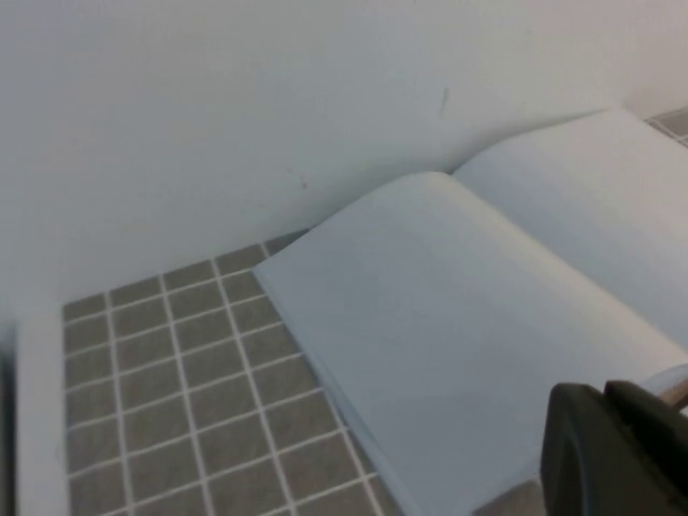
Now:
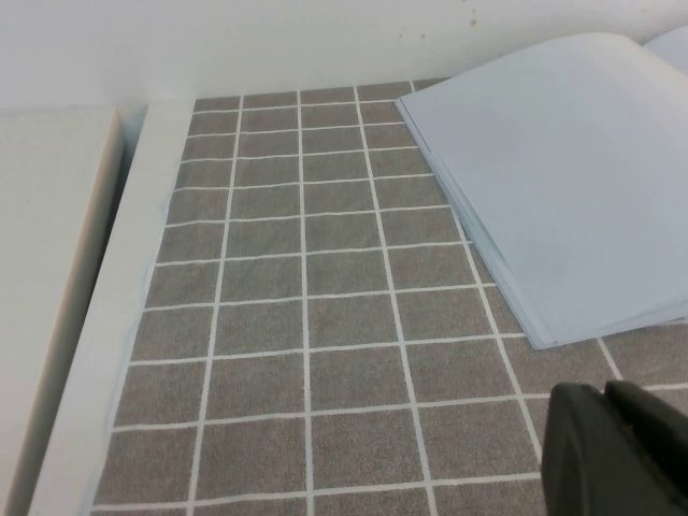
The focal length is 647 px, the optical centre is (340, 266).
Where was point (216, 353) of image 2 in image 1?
out of view
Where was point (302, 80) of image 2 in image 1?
[161, 262]
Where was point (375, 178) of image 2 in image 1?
[252, 370]
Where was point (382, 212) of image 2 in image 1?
[265, 410]
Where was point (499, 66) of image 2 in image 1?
[336, 220]
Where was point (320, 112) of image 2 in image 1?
[186, 297]
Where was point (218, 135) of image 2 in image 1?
[94, 349]
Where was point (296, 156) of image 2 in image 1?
[173, 358]
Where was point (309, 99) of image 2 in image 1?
[172, 283]
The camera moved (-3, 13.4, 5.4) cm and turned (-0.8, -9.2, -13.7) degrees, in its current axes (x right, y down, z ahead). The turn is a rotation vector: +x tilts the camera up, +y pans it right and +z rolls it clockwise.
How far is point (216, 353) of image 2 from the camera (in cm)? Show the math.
Same point in image 1: out of view, so can't triangulate
Estimated depth: about 35.7 cm
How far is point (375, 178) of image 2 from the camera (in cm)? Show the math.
Same point in image 1: (252, 370)
Lens distortion: small
Corrected for the turn = (252, 370) rotated by (0.8, 9.2, 13.7) degrees = (335, 348)
Disparity in y = 348 - 178 = 170 px
Pixels from centre = 348 - 266 = 82 px
Depth = (focal length * move down - pixels from centre * move ahead) / disparity = (647 * 13.4 - 82 * 5.4) / 170 = (8669.8 - 442.8) / 170 = 8227 / 170 = 48.4 cm
